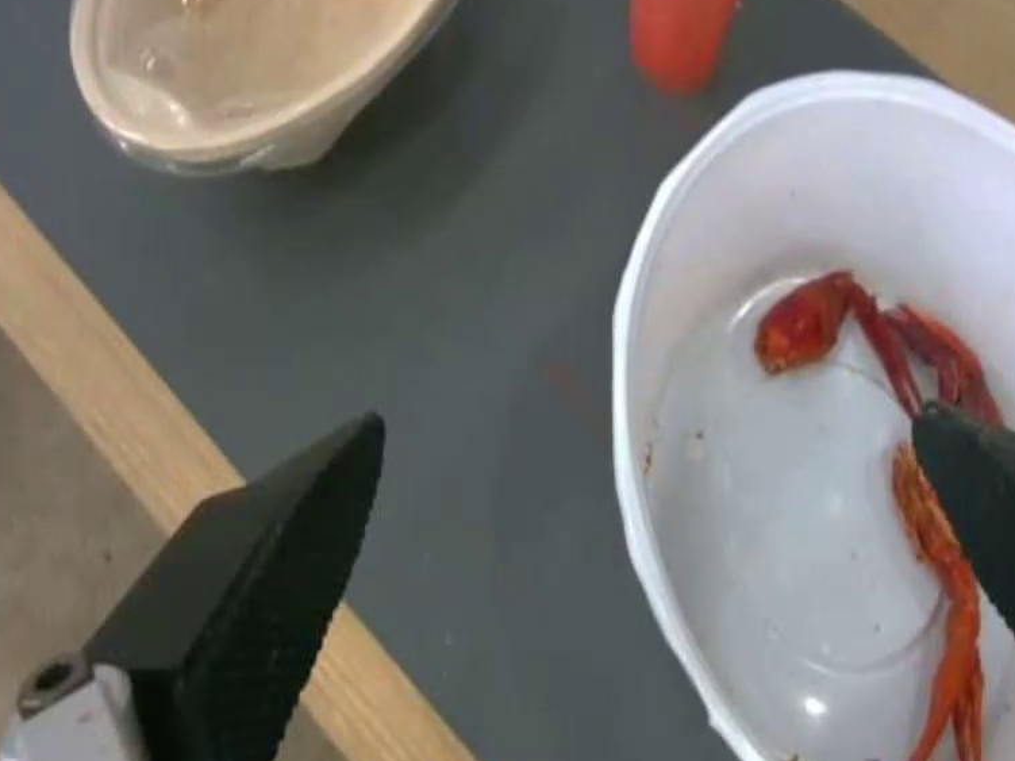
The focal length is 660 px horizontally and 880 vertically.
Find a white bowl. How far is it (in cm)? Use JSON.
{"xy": [252, 4], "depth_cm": 33.6}
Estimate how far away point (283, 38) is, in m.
0.339
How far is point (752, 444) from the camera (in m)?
0.316
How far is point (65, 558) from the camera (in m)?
1.014
